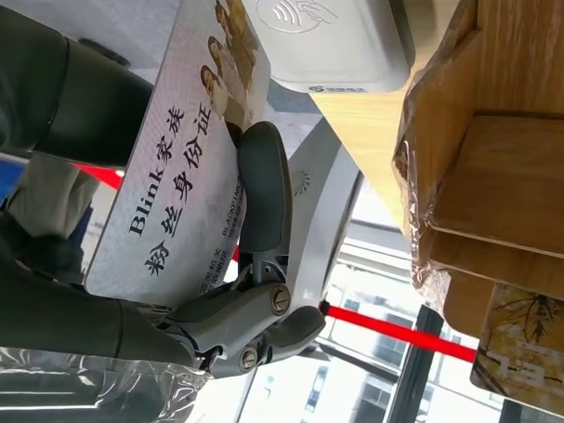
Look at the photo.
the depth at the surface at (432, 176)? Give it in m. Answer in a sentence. The surface at (432, 176) lies at roughly 0.15 m from the camera.
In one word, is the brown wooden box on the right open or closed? Open
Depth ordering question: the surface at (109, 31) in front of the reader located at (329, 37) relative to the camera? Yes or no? No
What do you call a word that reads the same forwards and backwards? A palindrome
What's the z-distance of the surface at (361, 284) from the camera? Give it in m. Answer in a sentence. The range from the camera to the surface at (361, 284) is 4.24 m.
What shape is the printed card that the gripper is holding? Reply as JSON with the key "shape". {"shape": "rectangle"}
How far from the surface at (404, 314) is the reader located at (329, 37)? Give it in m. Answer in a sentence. A string stretched from the reader located at (329, 37) to the surface at (404, 314) would measure 4.07 m.
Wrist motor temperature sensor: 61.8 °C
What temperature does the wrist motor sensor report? 61.8 °C
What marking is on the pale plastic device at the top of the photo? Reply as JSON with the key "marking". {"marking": "contactless tap symbol with a hand and curved waves"}
